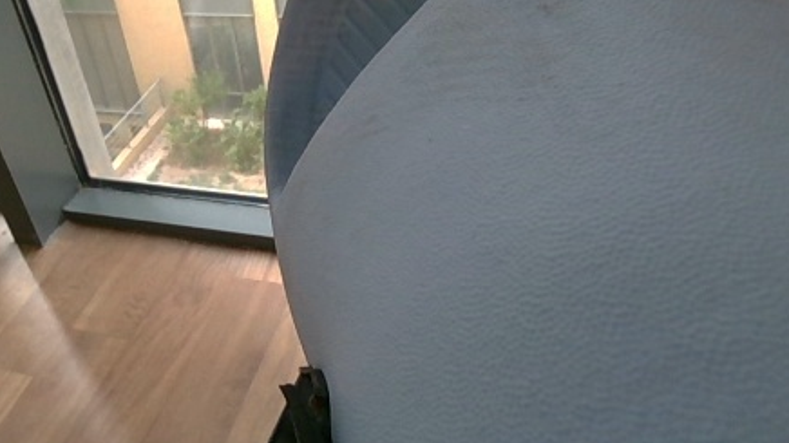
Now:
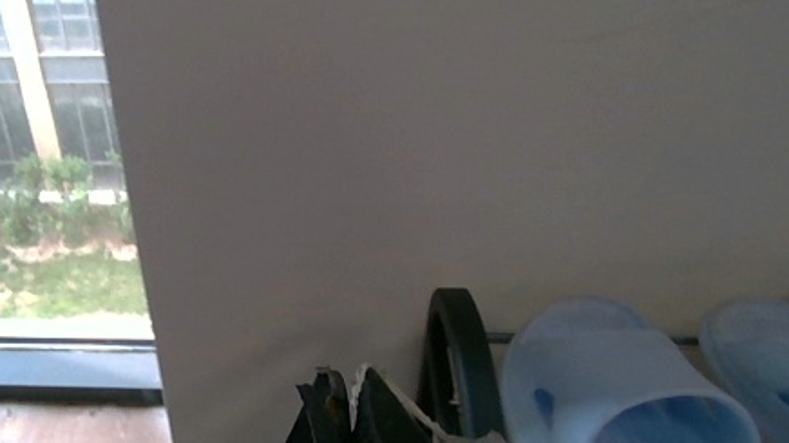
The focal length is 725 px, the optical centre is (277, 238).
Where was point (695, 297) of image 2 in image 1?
out of view
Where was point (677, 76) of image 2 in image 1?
out of view
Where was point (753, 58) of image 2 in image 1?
out of view
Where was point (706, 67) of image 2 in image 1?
out of view
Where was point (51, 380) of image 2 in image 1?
hidden
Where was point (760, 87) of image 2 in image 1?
out of view
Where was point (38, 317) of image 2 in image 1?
hidden
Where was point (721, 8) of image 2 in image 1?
out of view
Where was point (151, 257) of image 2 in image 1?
hidden
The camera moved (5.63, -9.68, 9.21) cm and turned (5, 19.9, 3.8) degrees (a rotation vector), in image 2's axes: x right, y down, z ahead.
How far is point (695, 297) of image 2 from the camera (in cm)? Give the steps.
Same point in image 1: out of view, so can't triangulate
Depth by eye ≈ 47.1 cm
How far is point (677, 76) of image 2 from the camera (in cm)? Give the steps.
Same point in image 1: out of view, so can't triangulate
Depth by eye ≈ 38.4 cm
